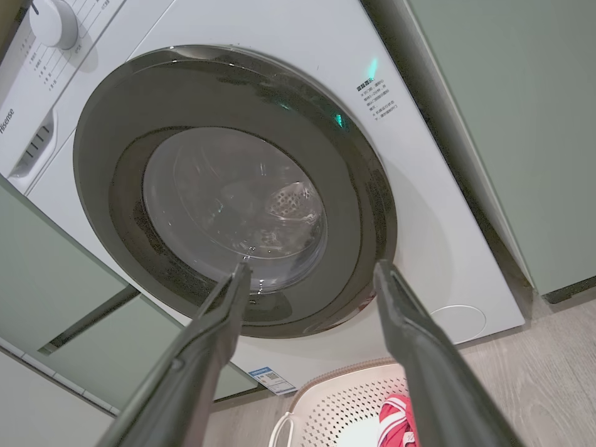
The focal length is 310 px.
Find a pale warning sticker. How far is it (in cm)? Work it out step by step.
Position in the image: (375, 93)
Opposite edges: (368, 80), (387, 115)
Size in the image = √((387 - 368)² + (115 - 80)²) = 40 px
True size ≈ 4.7 cm
Depth = focal length · true size / size in the image = 310 · 4.7 / 40 = 36.4 cm
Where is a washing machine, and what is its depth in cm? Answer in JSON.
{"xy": [199, 122], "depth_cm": 38.5}
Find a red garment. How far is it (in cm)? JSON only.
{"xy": [398, 424], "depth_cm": 49.8}
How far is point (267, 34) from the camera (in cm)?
33.6
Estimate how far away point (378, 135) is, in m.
0.385
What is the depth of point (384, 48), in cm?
33.3
